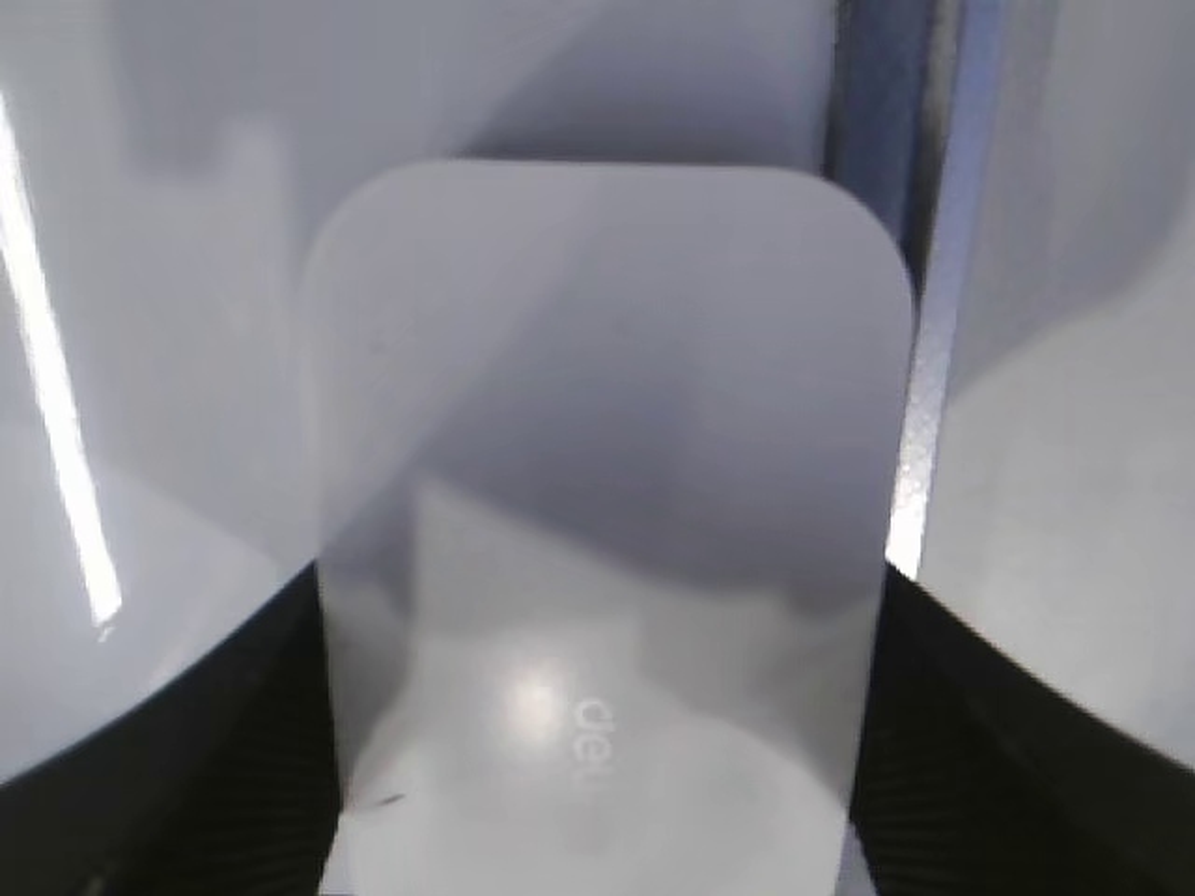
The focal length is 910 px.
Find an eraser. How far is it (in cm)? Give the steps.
Location: (598, 540)
Edges: (329, 528), (885, 528)
Size in pixels = 885 - 329 = 556 px
True size ≈ 5.7 cm
Distance from the camera = focal length · true size / size in pixels = 910 · 5.7 / 556 = 9.3 cm
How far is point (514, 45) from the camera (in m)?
0.11
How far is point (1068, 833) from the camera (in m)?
0.06
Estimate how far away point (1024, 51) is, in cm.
11.2
